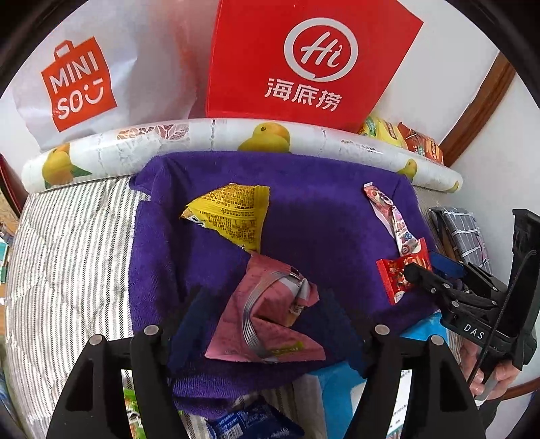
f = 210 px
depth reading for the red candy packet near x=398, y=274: 20.2 cm
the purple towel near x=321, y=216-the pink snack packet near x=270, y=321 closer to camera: the pink snack packet
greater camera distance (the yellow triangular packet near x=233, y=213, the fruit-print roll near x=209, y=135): the fruit-print roll
